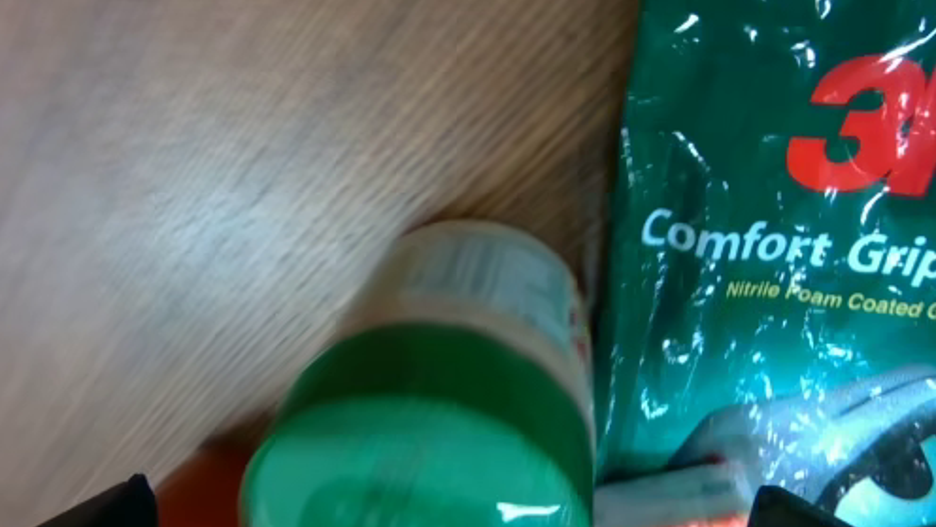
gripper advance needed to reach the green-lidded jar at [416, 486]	11 mm.
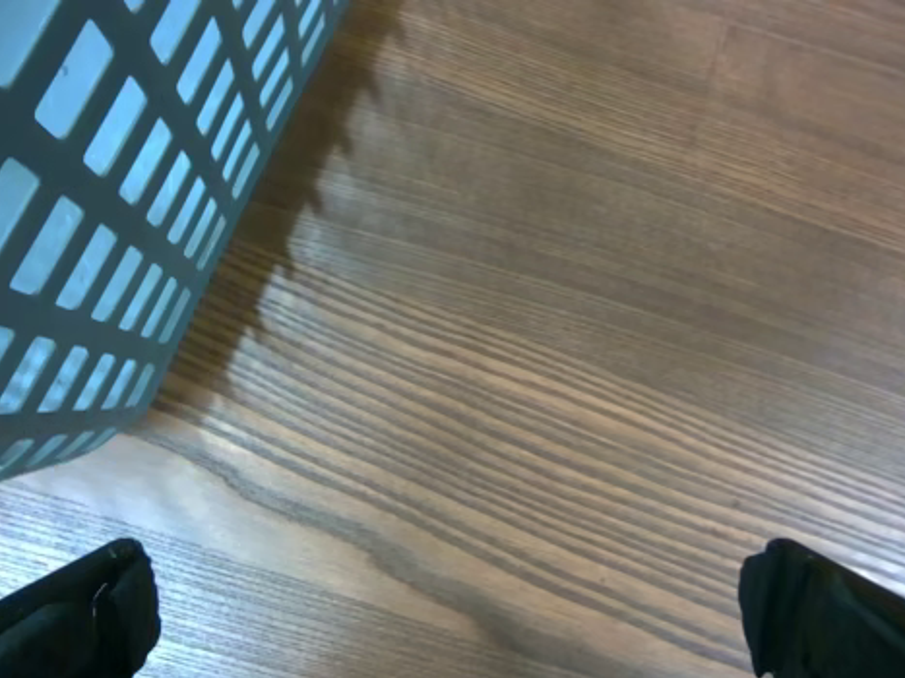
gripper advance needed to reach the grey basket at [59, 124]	86 mm.
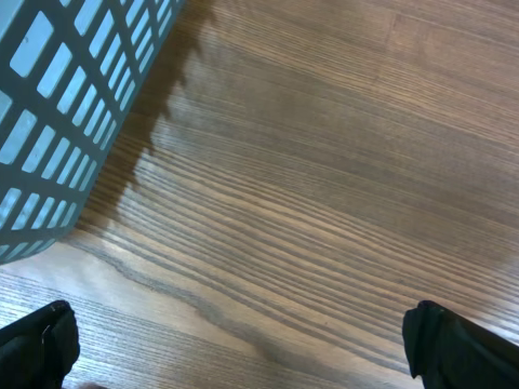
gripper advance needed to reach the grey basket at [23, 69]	86 mm.
